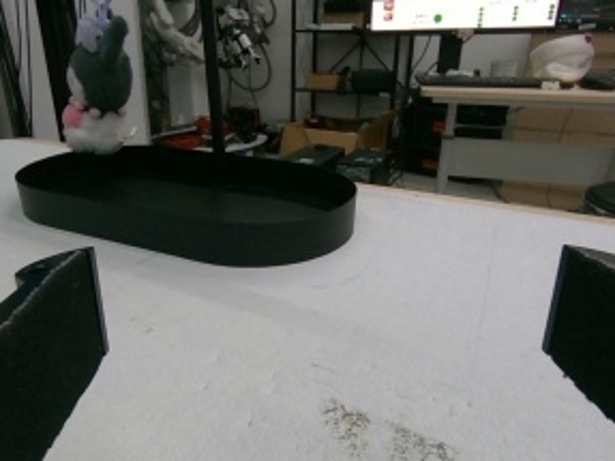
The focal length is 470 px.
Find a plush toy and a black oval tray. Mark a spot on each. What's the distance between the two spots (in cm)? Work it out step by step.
Plush toy: pixel (99, 73), depth ≈ 40.0 cm
Black oval tray: pixel (232, 209), depth ≈ 39.4 cm
Offset across the image ≈ 16.4 cm
Depth offset = 40.0 - 39.4 = 0.6 cm
Total distance = √(offset across the image² + depth offset²) = √(16.4² + 0.6²) = 16.4 cm
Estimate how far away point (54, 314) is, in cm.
7.3
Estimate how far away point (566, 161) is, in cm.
167.9
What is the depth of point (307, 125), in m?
2.87
